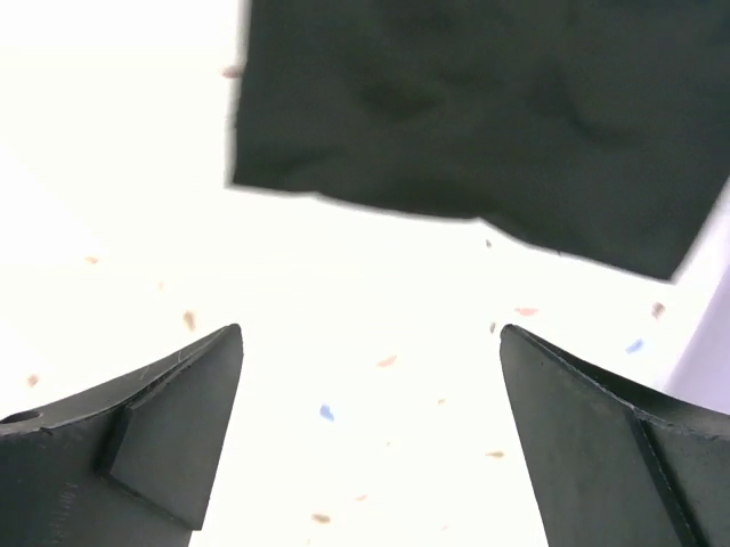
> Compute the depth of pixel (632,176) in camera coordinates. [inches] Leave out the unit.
9.0
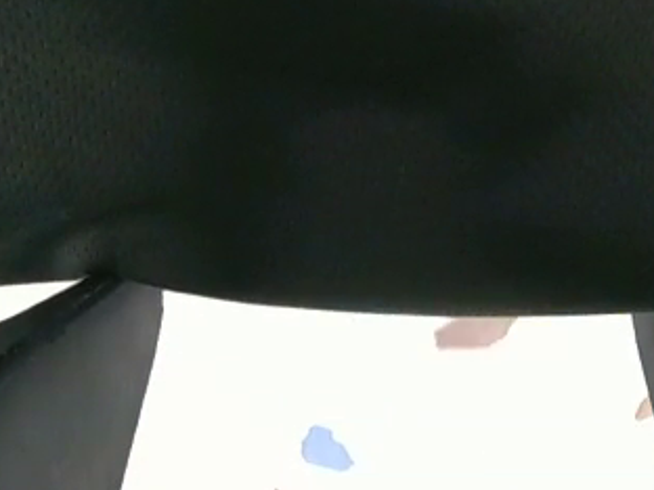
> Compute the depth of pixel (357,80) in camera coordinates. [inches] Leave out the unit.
4.0
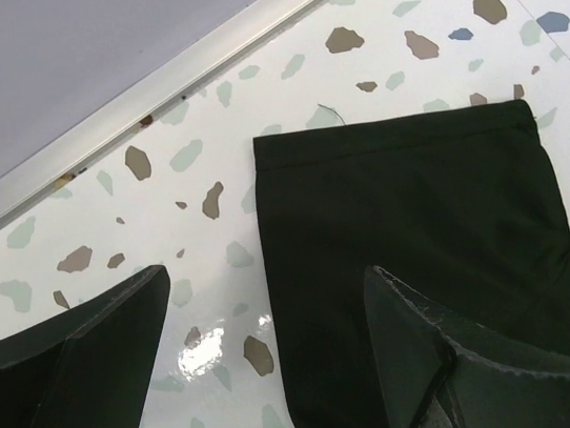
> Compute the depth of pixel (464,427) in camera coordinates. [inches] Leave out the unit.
2.7
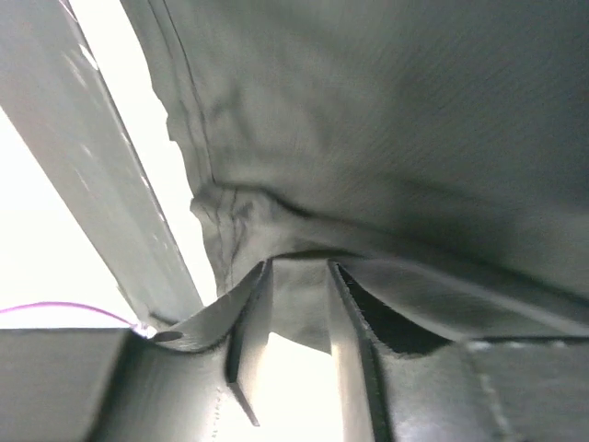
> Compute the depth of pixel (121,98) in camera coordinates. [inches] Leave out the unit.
6.8
